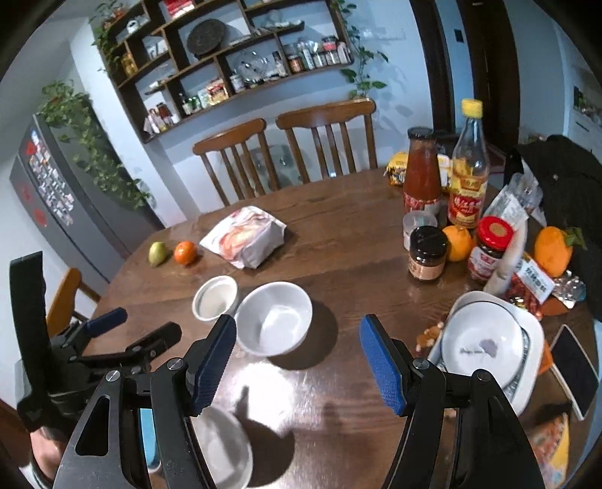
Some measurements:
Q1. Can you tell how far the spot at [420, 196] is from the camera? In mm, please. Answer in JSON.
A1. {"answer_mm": 348}

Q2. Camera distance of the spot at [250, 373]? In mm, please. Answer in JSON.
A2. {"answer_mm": 309}

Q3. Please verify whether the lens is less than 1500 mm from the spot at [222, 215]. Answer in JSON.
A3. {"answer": true}

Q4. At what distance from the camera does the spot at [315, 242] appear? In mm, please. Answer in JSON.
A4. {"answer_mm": 461}

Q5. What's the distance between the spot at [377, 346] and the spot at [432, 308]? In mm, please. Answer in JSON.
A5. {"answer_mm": 259}

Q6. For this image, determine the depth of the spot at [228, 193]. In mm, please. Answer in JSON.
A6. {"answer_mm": 1516}

